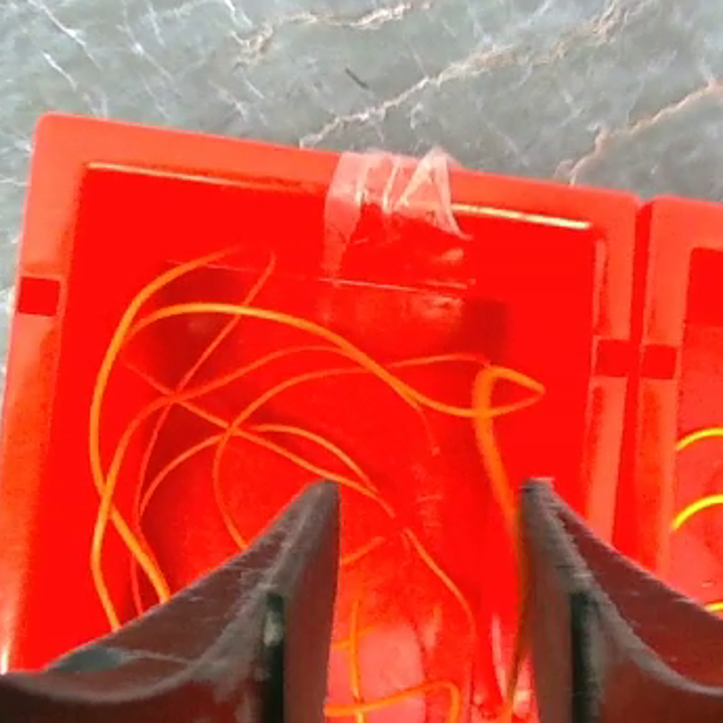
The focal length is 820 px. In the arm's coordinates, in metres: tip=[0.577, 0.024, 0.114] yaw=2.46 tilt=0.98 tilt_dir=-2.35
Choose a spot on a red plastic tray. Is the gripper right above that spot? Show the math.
Red plastic tray: at (663, 319)
Spot straight below the gripper: (383, 496)
Offset right in the image ≈ 0.051 m
Offset up in the image ≈ 0.037 m
Image right, in the arm's axes = (cos(yaw), sin(yaw)) = (cos(2.46), sin(2.46)) = (-0.777, 0.630)
Image up, in the arm's axes = (-sin(yaw), cos(yaw)) = (-0.630, -0.777)
Move = offset right × image right + offset up × image up = 0.051 × (-0.777, 0.630) + 0.037 × (-0.630, -0.777) = (-0.063, 0.003) m
Target = tip + move = (0.577, 0.024) + (-0.063, 0.003) = (0.514, 0.027) m
Distance to move = √((-0.063)² + 0.003²) = 0.063 m
Lined up (within 0.02 m)? 0.063 ≥ 0.02, so no
